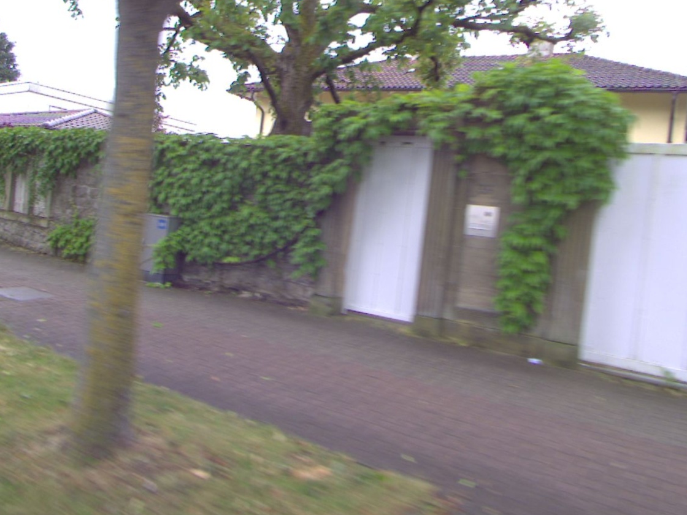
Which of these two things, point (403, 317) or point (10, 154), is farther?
point (10, 154)

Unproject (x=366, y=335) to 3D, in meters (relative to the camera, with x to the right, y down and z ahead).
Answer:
(0.25, 0.82, 6.63)

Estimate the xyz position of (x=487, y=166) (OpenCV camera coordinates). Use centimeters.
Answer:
(158, -96, 662)

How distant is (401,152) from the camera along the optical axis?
290 inches

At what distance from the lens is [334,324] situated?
278 inches

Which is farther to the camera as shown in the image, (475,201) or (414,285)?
(414,285)

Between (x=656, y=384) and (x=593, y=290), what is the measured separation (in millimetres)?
1029

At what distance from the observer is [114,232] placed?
2.99 meters

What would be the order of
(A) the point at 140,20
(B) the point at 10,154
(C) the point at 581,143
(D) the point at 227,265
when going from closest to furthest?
1. (A) the point at 140,20
2. (C) the point at 581,143
3. (D) the point at 227,265
4. (B) the point at 10,154

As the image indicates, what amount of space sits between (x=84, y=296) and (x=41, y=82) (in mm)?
27580

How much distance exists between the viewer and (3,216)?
1207 centimetres

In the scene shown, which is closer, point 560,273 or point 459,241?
point 560,273

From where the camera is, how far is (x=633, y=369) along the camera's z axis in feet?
19.9

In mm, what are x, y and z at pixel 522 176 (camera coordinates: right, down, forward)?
(1823, -794, 6150)

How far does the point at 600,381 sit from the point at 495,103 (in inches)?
114

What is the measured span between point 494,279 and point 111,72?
470cm

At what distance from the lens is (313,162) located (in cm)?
788

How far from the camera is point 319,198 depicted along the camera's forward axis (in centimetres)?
776

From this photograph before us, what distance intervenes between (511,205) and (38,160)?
8.82 meters

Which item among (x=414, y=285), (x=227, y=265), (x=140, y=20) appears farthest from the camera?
(x=227, y=265)

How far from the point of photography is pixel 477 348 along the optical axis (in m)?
6.51

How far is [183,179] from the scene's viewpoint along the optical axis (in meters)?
8.88

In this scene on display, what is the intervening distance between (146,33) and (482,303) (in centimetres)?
471
